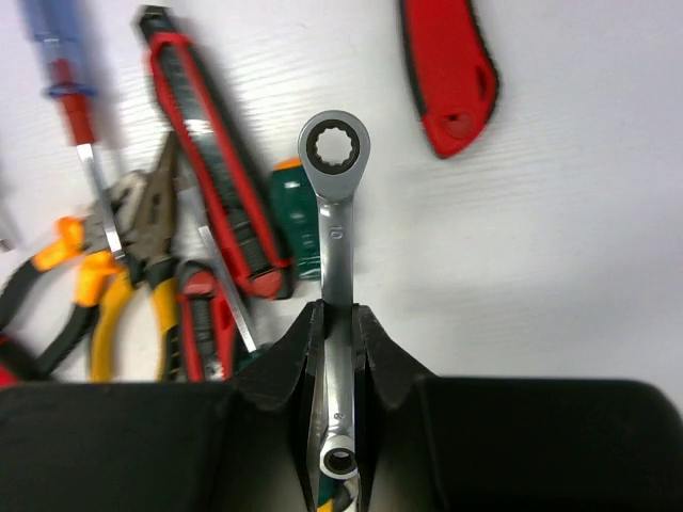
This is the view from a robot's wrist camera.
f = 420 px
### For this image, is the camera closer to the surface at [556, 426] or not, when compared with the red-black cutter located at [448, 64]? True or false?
True

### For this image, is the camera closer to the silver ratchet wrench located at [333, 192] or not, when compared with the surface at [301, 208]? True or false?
True

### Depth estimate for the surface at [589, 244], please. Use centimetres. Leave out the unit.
21.0

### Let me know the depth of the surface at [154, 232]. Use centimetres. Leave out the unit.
22.9

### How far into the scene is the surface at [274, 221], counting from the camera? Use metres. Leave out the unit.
0.218

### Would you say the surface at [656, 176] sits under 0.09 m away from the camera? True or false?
False

